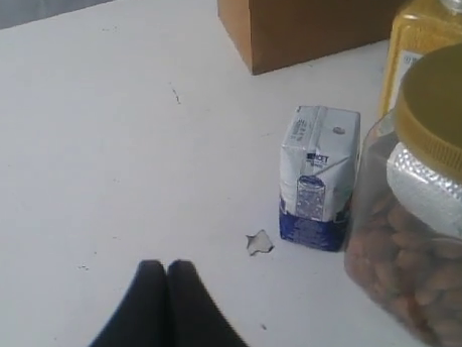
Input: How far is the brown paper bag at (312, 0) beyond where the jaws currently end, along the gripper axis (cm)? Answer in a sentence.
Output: Projected onto the approach axis, the distance from the fingertips to the brown paper bag at (312, 0) comes to 38.6 cm.
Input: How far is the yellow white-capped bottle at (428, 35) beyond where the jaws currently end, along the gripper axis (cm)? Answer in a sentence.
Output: Projected onto the approach axis, the distance from the fingertips to the yellow white-capped bottle at (428, 35) comes to 25.3 cm.
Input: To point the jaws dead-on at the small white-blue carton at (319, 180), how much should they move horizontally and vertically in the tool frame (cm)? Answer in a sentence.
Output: In the gripper's own frame, pointing the fingers straight at the small white-blue carton at (319, 180) calls for a shift of 10.1 cm right and 5.0 cm down.
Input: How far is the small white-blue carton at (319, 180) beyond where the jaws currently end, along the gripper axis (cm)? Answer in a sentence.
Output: Projected onto the approach axis, the distance from the fingertips to the small white-blue carton at (319, 180) comes to 19.6 cm.
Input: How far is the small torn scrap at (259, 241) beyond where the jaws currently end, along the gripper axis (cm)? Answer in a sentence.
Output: Projected onto the approach axis, the distance from the fingertips to the small torn scrap at (259, 241) comes to 23.8 cm.
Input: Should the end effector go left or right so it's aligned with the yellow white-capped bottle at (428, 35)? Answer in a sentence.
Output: For alignment with the yellow white-capped bottle at (428, 35), the direction of travel is right.
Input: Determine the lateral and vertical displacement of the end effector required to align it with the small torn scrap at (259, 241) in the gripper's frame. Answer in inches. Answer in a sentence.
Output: Aligning the claw with the small torn scrap at (259, 241) in the gripper frame takes 3.0 in right and 4.7 in down.
